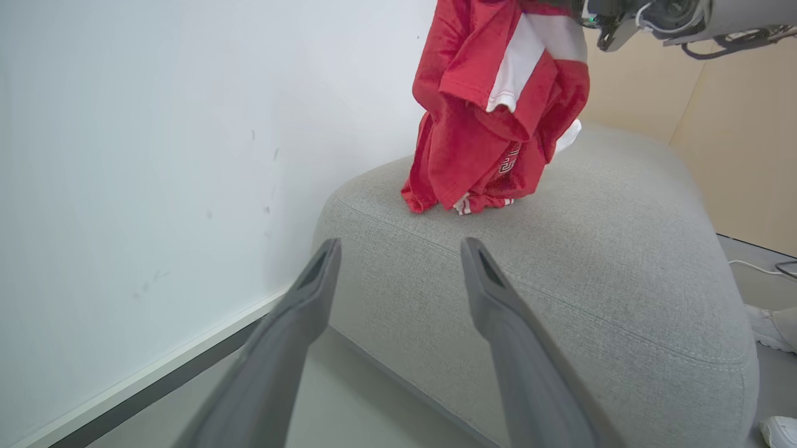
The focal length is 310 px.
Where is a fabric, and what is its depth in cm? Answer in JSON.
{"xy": [502, 76], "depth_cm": 27.2}
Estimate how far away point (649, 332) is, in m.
0.272
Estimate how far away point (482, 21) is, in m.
0.256
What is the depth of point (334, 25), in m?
0.504
